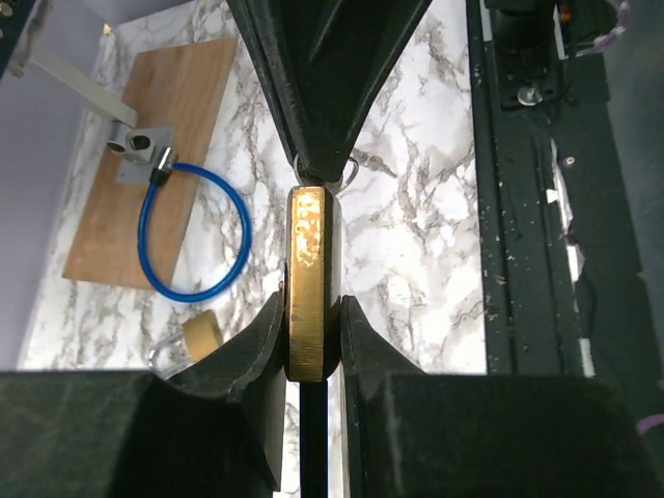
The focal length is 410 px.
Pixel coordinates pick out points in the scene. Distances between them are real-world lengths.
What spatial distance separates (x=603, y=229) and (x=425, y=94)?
0.272 meters

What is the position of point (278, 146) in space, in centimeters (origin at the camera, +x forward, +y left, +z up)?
(59.7, 8.3, 15.8)

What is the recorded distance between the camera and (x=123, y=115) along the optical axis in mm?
609

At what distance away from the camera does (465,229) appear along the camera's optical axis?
468 mm

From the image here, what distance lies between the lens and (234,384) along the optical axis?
7.0 cm

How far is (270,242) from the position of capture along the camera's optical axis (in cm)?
55.5

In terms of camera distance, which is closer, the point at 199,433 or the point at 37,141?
the point at 199,433

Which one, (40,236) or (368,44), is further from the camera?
(40,236)

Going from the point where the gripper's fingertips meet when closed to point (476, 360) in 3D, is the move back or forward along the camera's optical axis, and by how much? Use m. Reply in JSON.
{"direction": "forward", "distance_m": 0.275}

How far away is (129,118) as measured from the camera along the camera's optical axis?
0.618 meters

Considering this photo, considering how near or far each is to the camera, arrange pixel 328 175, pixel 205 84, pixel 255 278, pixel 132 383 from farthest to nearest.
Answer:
pixel 205 84
pixel 255 278
pixel 328 175
pixel 132 383

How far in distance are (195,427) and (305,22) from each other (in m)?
0.108

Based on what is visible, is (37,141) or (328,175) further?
(37,141)

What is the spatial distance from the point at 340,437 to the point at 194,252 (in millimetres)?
330

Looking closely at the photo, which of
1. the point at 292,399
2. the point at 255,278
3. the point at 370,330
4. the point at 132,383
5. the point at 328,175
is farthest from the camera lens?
the point at 255,278

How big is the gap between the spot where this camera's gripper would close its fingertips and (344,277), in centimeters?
35.4

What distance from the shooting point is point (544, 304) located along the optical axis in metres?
0.419

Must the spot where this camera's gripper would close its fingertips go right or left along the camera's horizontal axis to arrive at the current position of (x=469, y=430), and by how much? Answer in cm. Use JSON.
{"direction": "right", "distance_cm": 1.7}

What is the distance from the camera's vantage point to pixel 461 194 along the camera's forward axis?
482 mm

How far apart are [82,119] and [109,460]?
3.063ft

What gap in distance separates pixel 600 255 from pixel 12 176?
2.816 feet

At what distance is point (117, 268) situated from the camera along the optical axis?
0.624 m

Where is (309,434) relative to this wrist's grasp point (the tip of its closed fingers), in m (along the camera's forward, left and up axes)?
(-0.038, 0.001, -0.031)

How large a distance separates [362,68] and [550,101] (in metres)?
0.442

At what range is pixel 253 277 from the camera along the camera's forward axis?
1.797ft

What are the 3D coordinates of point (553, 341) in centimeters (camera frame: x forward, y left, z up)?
(40.6, -22.0, -8.8)

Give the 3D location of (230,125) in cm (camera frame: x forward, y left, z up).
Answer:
(64.4, 16.5, 20.5)
